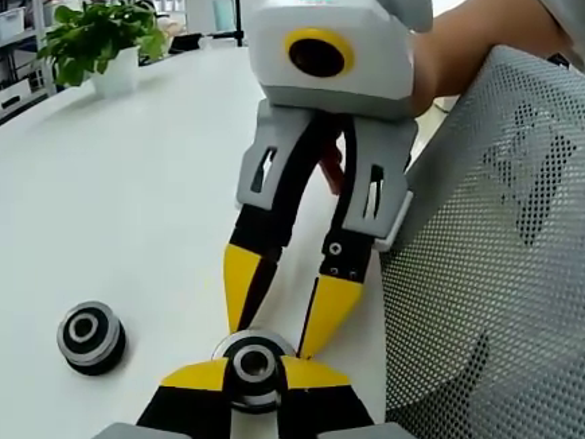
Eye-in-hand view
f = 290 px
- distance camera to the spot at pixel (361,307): 171 millimeters
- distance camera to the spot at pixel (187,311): 158 millimeters
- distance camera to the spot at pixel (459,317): 153 millimeters
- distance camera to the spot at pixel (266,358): 121 millimeters
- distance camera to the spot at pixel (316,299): 127 millimeters
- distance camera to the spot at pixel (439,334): 159 millimeters
